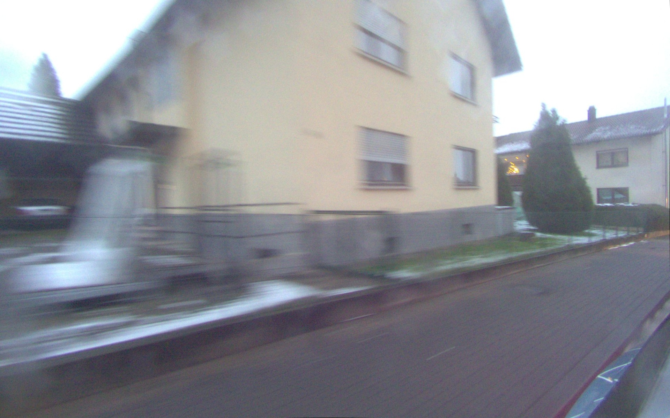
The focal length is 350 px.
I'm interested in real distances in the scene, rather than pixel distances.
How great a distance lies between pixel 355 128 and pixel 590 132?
29053 mm

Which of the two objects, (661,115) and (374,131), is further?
(661,115)

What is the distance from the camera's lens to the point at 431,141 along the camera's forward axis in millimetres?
9736

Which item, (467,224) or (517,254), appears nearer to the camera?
(517,254)

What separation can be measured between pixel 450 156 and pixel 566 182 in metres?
7.67

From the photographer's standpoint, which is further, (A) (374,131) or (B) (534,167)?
(B) (534,167)

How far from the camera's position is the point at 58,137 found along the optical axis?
47.2 ft

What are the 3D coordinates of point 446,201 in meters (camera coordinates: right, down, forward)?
(3.47, -0.11, 10.35)

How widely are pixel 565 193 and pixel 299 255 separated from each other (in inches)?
539

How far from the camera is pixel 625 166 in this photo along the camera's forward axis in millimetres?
25193

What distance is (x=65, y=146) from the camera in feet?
52.1

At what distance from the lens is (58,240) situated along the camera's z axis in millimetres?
2448

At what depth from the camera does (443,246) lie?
32.2ft

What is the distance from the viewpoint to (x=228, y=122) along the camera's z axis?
8067 millimetres

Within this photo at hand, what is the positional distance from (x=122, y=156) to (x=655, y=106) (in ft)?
124

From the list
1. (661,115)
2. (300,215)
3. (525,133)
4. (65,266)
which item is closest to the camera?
(65,266)

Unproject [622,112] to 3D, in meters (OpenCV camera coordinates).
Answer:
(25.10, -7.68, 29.81)

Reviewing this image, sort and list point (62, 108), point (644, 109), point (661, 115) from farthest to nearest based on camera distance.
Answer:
point (644, 109), point (661, 115), point (62, 108)

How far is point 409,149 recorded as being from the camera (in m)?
8.98

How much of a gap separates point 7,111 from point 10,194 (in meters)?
4.41

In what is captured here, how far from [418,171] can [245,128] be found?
457 cm

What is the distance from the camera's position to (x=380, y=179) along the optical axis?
319 inches

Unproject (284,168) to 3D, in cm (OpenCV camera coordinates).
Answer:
(-88, -68, 666)
